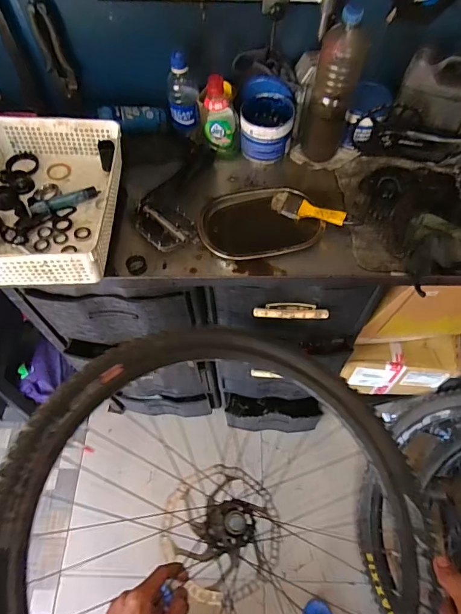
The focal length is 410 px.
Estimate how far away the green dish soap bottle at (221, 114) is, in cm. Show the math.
Edges: (218, 74), (220, 152)
True size across the line of sight ≈ 15.0 cm
Apparent size = √((220 − 218)² + (152 − 74)²) = 78 px
Distance from the camera = focal length × true size / apparent size = 410 × 15.0 / 78 = 78.8 cm
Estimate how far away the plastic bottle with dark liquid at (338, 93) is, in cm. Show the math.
Edges: (355, 6), (315, 163)
True size across the line of sight ≈ 28.8 cm
Apparent size = √((355 − 315)² + (163 − 6)²) = 162 px
Distance from the camera = focal length × true size / apparent size = 410 × 28.8 / 162 = 72.9 cm
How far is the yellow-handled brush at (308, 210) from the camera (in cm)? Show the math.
Edges: (273, 196), (347, 224)
True size across the line of sight ≈ 14.1 cm
Apparent size = √((347 − 273)² + (224 − 196)²) = 79 px
Distance from the camera = focal length × true size / apparent size = 410 × 14.1 / 79 = 73.2 cm
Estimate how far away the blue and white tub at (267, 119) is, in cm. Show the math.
Edges: (265, 75), (265, 163)
True size across the line of sight ≈ 17.1 cm
Apparent size = 163 − 75 = 88 px
Distance from the camera = focal length × true size / apparent size = 410 × 17.1 / 88 = 79.7 cm
